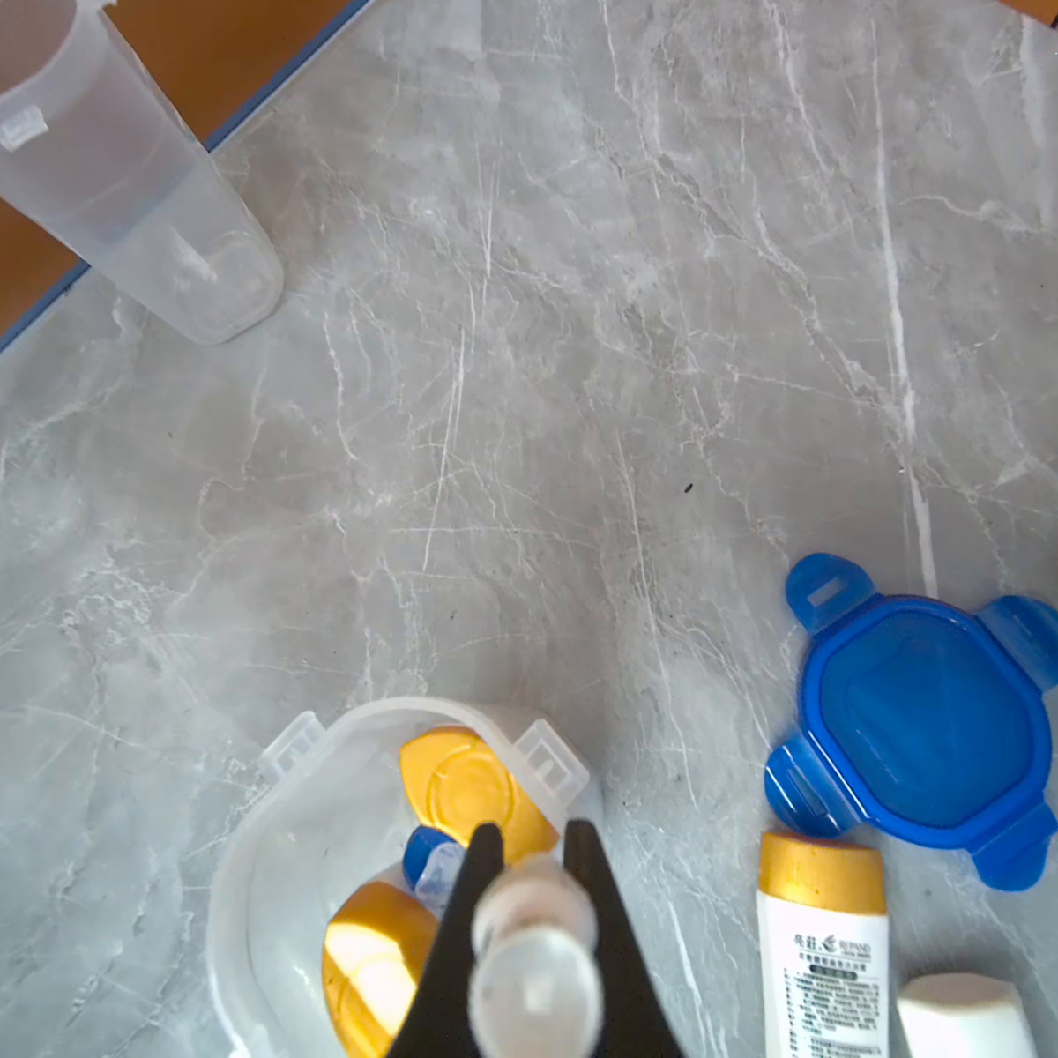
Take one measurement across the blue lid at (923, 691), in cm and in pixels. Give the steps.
Real size ≈ 8.4 cm
Edge pixels: (893, 834), (943, 603)
Apparent size = √((943 - 893)² + (834 - 603)²) = 236 px
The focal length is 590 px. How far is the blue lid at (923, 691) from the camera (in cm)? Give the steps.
Distance = focal length · real size / apparent size = 590 · 8.4 / 236 = 21.0 cm
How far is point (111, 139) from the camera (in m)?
0.224
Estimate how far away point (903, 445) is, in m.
0.261
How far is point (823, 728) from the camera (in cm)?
22.9
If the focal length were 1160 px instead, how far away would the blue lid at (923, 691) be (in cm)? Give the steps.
Distance = focal length · real size / apparent size = 1160 · 8.4 / 236 = 41.3 cm
